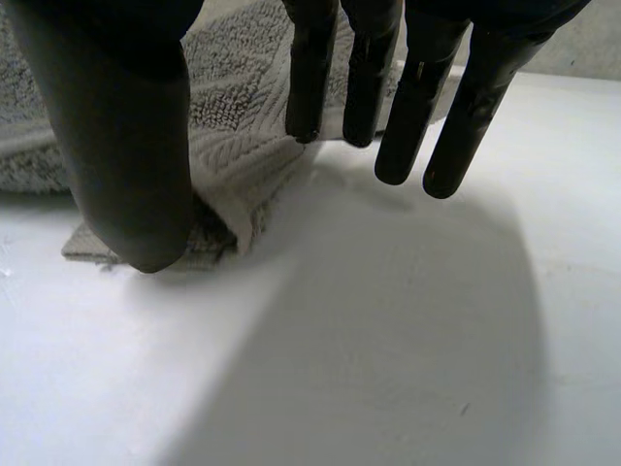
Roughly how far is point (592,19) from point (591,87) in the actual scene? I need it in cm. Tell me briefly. Just about 9.3 cm.
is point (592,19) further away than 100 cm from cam no
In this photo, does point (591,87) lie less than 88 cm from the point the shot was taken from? yes
